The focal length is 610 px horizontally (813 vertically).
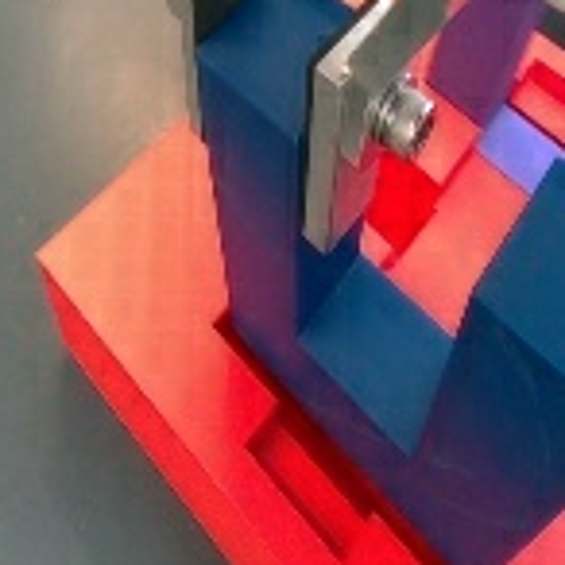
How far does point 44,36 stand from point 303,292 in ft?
0.826

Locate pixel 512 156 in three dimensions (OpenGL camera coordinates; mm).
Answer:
(103, 42, -276)

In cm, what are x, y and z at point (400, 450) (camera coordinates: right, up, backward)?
(3.2, -3.5, -16.9)

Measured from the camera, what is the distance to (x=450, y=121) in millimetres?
269

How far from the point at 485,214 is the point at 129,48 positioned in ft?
0.688

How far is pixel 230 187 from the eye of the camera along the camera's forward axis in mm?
156

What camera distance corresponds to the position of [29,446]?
242 millimetres

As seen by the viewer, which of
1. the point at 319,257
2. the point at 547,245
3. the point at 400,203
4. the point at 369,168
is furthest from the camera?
the point at 400,203

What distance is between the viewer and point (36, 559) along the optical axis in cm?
22.5

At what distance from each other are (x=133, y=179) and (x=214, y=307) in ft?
0.181

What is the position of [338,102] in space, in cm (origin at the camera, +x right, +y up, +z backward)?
(1.0, 2.5, -11.1)

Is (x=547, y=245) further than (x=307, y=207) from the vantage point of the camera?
No

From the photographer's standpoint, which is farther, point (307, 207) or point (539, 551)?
point (539, 551)

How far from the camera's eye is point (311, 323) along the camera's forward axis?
18.3 cm

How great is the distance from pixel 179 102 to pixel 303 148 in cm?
22.0

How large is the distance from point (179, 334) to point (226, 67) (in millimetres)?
97

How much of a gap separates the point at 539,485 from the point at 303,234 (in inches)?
2.59

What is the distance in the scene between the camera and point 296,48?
0.132 m

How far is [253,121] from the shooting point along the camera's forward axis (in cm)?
13.0

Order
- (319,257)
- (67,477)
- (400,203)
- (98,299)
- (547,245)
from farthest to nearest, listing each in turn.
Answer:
(400,203), (67,477), (98,299), (319,257), (547,245)

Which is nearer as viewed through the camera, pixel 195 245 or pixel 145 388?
pixel 145 388

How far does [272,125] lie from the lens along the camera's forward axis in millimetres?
125

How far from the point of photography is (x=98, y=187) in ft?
0.987
